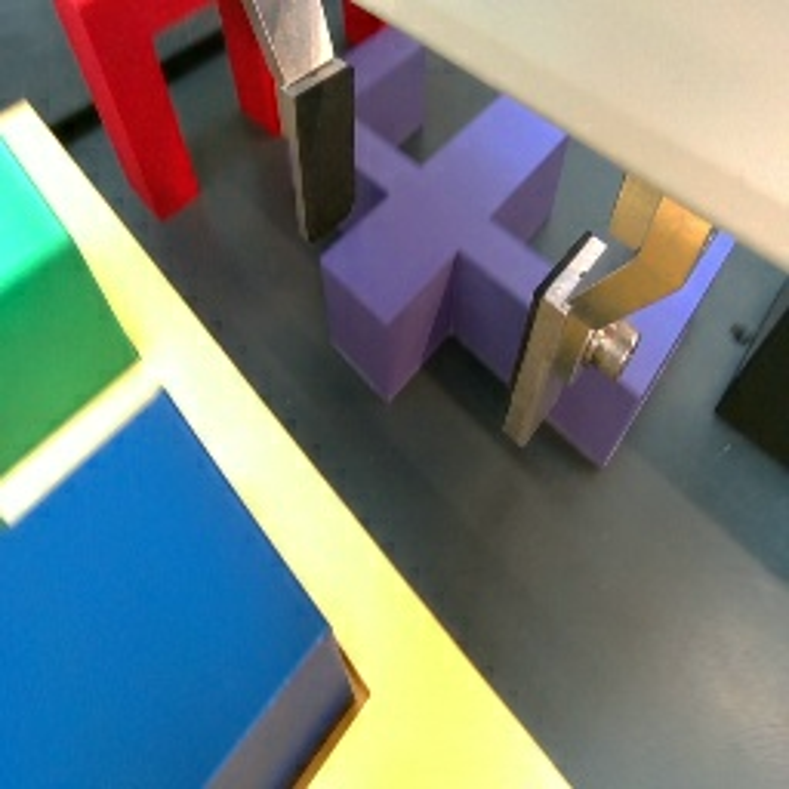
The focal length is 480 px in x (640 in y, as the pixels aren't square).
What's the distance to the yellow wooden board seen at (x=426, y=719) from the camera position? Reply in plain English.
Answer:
It's about 7.5 cm away.
